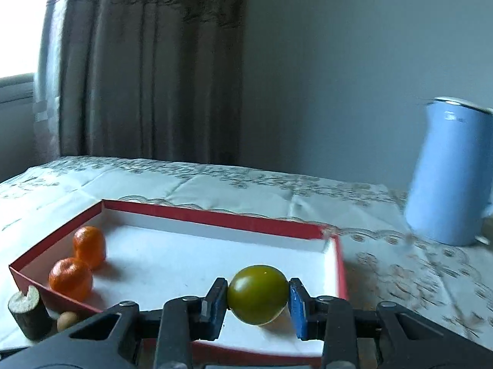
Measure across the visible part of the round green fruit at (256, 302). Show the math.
Physical size: about 3.0 cm
Edge pixels: (252, 325), (264, 264)
Apparent size = sqrt((264 - 252)^2 + (325 - 264)^2) = 62 px
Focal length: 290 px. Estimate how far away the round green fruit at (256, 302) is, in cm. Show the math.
Depth = focal length * physical size / apparent size = 290 * 3.0 / 62 = 14.0 cm
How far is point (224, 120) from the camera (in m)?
1.297
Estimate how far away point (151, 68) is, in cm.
85.3
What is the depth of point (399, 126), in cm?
95.1
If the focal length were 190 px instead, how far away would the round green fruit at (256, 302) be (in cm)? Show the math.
Depth = focal length * physical size / apparent size = 190 * 3.0 / 62 = 9.2 cm
